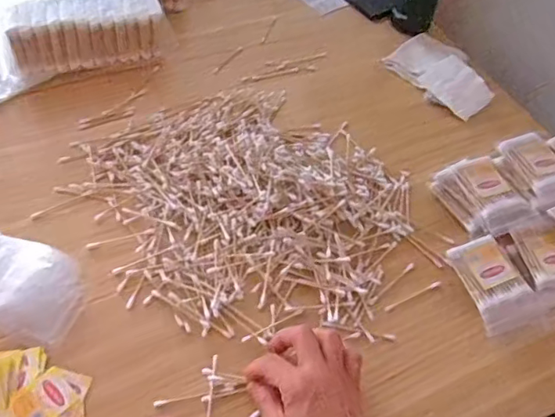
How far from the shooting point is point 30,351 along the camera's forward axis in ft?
1.501

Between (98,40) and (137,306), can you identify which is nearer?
(137,306)

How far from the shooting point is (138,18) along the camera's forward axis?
2.174 ft

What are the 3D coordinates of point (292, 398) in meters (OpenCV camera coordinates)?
(0.011, 0.145, 0.410)

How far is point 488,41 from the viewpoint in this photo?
76.1 cm

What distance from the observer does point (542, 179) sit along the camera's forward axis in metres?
0.542

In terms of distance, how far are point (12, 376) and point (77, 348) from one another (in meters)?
0.054

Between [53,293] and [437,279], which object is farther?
[437,279]

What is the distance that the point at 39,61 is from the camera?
0.656 meters

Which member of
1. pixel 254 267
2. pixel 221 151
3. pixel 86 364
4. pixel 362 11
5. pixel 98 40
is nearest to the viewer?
pixel 86 364

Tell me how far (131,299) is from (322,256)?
0.627 feet

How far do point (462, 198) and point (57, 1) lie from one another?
548 millimetres

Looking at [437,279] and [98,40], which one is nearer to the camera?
[437,279]

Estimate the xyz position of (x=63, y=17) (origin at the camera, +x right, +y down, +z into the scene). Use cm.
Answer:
(-26.5, -23.6, 63.7)

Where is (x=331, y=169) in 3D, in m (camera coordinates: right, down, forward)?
(0.061, -0.044, 0.594)

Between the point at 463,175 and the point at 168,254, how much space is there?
0.319 m

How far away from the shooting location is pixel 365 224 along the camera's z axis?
56.4 centimetres

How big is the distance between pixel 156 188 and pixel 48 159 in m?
0.138

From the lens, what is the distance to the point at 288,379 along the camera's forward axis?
419 millimetres

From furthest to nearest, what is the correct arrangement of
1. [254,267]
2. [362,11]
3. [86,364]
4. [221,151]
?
[362,11] → [221,151] → [254,267] → [86,364]

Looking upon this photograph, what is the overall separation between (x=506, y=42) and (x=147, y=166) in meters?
0.531

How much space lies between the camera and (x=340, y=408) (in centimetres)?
41.4

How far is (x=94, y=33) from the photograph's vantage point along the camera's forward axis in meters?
0.657
